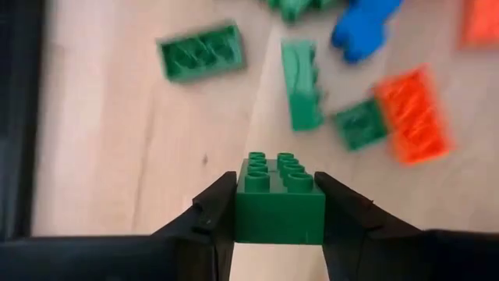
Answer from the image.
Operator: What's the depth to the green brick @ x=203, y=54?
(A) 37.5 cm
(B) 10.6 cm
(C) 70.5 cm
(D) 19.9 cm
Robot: D
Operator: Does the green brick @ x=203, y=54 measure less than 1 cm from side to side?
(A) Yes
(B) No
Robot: B
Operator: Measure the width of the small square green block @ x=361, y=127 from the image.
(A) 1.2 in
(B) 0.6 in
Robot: A
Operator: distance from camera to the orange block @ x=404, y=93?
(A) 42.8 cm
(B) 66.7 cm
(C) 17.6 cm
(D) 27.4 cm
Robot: C
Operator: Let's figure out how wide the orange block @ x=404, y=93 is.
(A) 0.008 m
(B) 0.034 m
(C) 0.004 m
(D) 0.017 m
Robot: B
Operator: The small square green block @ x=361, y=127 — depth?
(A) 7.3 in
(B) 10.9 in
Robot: A
